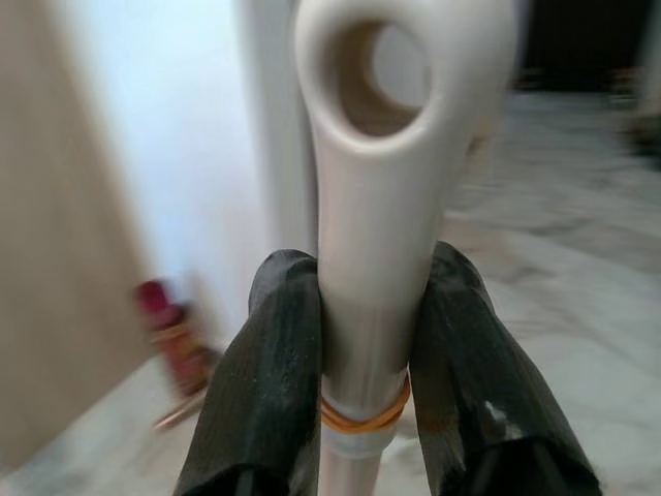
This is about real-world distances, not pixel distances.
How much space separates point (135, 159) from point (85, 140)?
0.105m

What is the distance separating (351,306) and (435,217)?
0.071 feet

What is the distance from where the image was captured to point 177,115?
0.770m

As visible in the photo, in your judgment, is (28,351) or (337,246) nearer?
(337,246)

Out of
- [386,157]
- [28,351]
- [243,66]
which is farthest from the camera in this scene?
[28,351]

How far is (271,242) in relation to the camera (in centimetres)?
81.0

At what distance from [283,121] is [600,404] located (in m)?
0.900

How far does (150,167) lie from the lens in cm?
86.4

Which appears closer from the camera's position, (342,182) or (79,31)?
(342,182)

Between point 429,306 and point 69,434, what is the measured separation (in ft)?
3.658

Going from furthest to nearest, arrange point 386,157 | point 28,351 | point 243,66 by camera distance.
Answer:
point 28,351, point 243,66, point 386,157

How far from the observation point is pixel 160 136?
810mm

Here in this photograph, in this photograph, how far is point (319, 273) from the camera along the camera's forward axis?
0.079 m

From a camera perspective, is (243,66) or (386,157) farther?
(243,66)

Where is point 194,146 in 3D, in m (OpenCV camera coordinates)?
(-0.255, -0.184, 0.783)

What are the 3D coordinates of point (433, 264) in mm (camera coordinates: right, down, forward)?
(19, 3, 79)

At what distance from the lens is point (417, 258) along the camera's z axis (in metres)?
0.070

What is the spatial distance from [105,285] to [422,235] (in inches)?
40.38

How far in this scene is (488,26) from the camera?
0.063m

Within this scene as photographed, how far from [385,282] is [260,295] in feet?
0.071

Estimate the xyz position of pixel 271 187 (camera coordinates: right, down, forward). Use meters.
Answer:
(-0.112, -0.106, 0.773)

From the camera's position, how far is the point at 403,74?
67 mm

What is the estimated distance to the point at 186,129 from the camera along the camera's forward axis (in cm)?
77.5
